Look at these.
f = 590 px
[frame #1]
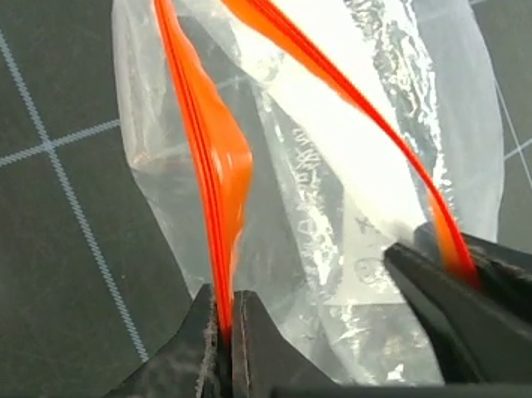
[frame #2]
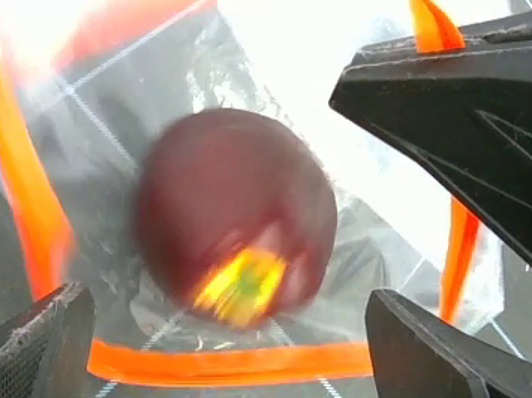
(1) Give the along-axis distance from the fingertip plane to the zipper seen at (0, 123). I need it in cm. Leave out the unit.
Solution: 11.1
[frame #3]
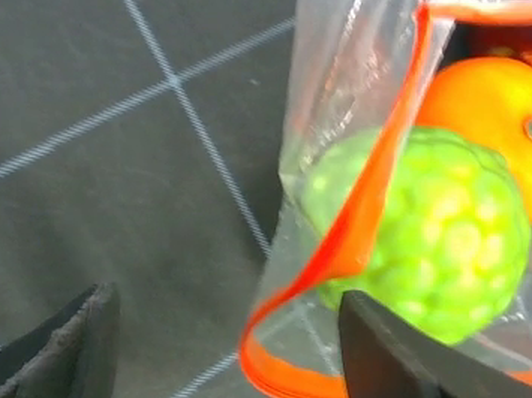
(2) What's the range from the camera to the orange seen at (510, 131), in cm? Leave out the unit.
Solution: 21.9
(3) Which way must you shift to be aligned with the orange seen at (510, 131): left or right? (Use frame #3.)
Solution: right
